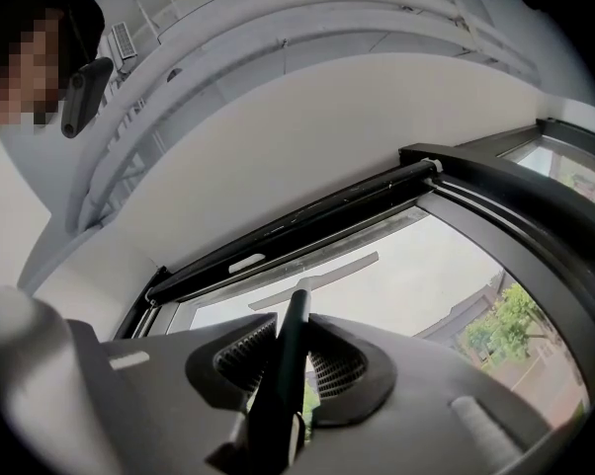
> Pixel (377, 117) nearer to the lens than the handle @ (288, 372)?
nope
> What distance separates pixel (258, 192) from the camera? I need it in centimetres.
34.6
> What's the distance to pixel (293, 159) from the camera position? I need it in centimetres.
31.3
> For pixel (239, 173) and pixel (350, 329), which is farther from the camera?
pixel (239, 173)
